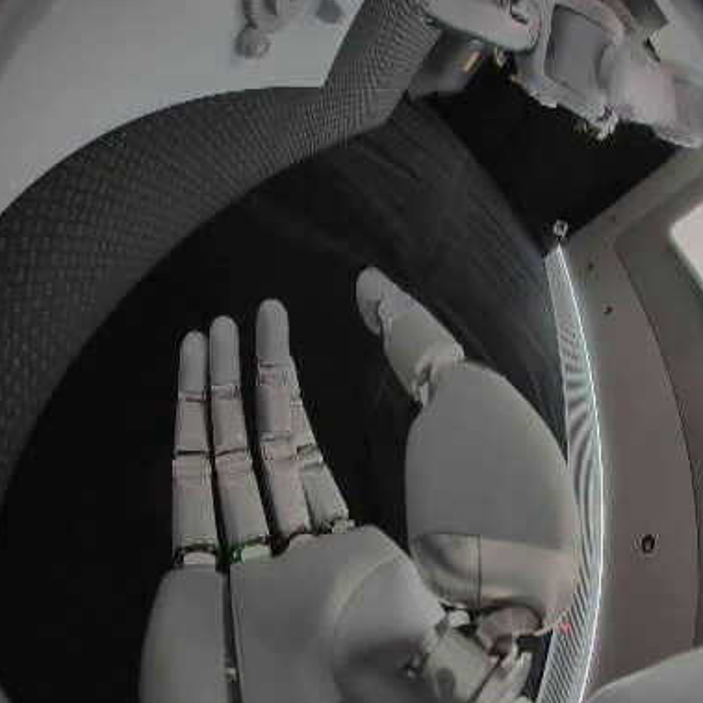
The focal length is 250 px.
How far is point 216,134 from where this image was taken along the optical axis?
0.604 ft

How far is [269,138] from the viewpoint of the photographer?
26.4 centimetres

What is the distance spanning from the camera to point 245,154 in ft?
0.81

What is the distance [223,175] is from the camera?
0.770 ft

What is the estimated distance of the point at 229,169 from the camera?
23.8cm

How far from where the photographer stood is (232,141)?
212 mm

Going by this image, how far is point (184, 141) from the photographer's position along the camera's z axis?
0.512 feet

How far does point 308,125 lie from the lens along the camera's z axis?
0.32 meters
